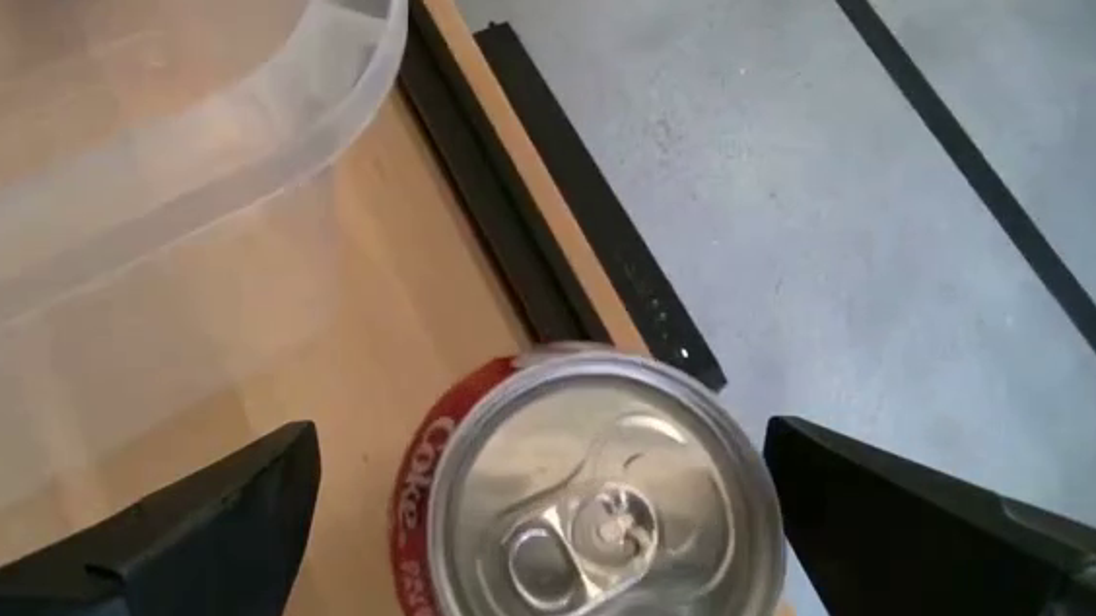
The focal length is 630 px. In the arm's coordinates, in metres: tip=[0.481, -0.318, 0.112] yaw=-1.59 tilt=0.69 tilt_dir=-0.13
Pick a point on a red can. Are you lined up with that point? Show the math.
Red can: at (587, 523)
Where the gripper would land if lowered vertically: (543, 458)
Gap right in the picture ~ 0.004 m
Gap up in the picture ~ -0.012 m
Picture right, in the arm's axes = (cos(yaw), sin(yaw)) = (cos(-1.59), sin(-1.59)) = (-0.019, -1.000)
Picture up, in the arm's axes = (-sin(yaw), cos(yaw)) = (1.000, -0.019)
Move = gap right * picture right + gap up * picture up = 0.004 * (-0.019, -1.000) + (-0.012) * (1.000, -0.019) = (-0.012, -0.004) m
New position = tip + move = (0.481, -0.318) + (-0.012, -0.004) = (0.469, -0.322) m
Distance to move = sqrt((-0.012)**2 + (-0.004)**2) = 0.013 m
Lined up (within 0.02 m)? 0.013 < 0.02, so yes
